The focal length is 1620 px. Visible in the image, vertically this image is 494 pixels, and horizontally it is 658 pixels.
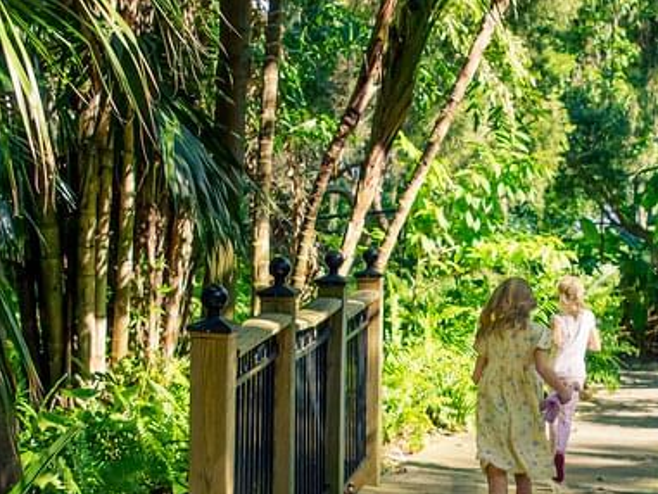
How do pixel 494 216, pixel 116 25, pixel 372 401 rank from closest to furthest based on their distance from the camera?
pixel 116 25 < pixel 372 401 < pixel 494 216

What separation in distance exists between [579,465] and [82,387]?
3213 millimetres

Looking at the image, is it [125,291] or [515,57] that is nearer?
[125,291]

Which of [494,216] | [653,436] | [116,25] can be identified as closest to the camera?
[116,25]

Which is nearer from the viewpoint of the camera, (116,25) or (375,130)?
(116,25)

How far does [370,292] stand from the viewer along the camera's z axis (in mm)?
9625

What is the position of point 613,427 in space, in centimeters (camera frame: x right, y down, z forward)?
(221, 140, 1239)

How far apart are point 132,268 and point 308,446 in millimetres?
3307

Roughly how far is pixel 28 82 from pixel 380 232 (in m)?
9.12

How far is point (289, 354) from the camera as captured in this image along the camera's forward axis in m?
6.92

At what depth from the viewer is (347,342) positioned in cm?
866

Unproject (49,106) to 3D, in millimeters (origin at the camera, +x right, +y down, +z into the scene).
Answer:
(-1151, -576, 6874)

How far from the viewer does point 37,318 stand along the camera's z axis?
1052cm

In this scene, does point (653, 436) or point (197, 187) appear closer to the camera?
point (197, 187)

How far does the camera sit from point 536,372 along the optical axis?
7.15 m

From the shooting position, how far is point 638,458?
35.4 ft

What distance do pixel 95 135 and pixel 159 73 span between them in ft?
6.30

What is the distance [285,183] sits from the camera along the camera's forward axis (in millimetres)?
13297

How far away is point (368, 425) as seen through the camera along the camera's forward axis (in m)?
9.55

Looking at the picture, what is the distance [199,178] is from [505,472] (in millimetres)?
1937

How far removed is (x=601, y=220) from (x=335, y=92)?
4.52 m

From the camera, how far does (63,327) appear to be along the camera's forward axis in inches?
409

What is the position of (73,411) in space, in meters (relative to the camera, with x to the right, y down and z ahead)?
(-1.48, 0.96, 9.53)
